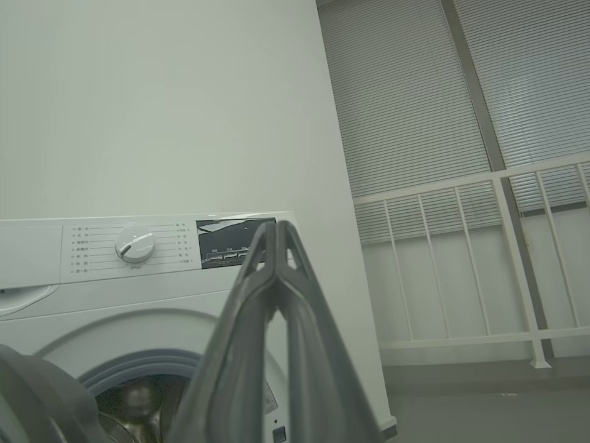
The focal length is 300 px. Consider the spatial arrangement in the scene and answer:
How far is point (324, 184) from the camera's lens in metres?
1.300

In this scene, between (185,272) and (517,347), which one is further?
(517,347)

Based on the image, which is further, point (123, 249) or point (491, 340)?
point (491, 340)

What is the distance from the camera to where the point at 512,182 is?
1547 millimetres

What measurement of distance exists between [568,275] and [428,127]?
99.7 centimetres

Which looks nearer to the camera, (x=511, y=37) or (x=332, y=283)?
(x=332, y=283)

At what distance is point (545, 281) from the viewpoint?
149.1 cm

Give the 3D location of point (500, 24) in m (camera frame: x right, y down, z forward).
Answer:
(1.106, -1.057, 1.586)

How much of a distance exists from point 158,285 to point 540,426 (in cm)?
147.6

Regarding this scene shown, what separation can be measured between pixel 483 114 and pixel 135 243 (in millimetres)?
1808

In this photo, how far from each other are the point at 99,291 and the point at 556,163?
1866 mm

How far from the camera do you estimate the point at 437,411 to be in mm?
1395

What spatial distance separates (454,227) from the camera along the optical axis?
1.651m

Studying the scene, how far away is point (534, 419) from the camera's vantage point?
1.176 metres

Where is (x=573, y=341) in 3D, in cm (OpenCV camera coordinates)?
(133.9, 58.0, 146.3)

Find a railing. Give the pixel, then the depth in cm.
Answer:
[504,178], 153.0 cm

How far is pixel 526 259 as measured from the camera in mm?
1516

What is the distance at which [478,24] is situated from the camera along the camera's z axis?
5.330 ft
